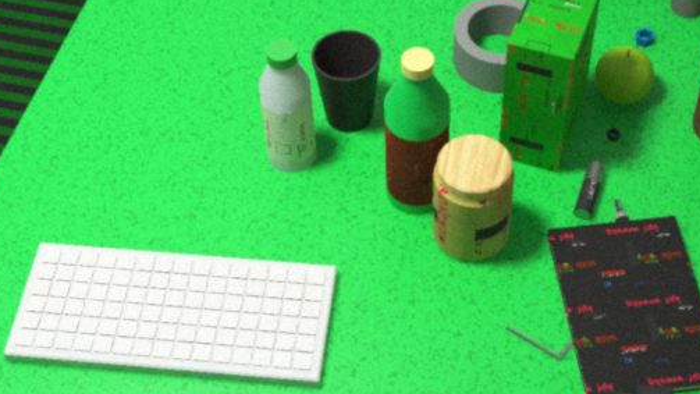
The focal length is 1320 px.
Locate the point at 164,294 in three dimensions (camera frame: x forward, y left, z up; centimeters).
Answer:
(128.8, 18.0, -9.5)

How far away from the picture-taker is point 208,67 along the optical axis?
1.492m

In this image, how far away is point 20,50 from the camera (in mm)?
2570

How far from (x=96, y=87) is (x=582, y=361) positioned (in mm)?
624

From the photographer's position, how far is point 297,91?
1.304m

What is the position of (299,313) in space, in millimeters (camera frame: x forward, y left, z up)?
(1271, 48, -112)

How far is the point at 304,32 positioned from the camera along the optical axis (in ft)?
4.990

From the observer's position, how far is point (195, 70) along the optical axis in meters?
1.490

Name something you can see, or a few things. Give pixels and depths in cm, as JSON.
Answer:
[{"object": "cup", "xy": [347, 60], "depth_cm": 141.5}, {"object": "keyboard", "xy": [174, 315], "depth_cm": 127.2}]

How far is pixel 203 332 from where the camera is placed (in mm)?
1259

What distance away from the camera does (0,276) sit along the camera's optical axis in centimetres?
132.8

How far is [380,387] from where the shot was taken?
4.052ft
